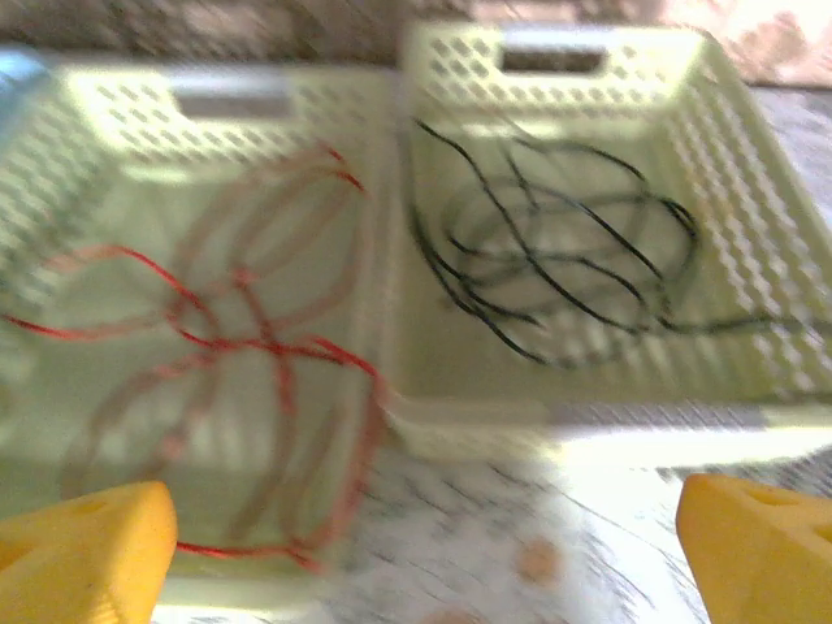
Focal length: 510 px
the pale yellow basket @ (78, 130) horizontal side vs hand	Left.
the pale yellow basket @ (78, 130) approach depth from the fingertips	275 mm.
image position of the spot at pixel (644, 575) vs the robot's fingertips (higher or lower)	Lower.
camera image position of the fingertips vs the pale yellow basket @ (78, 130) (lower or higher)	Lower.
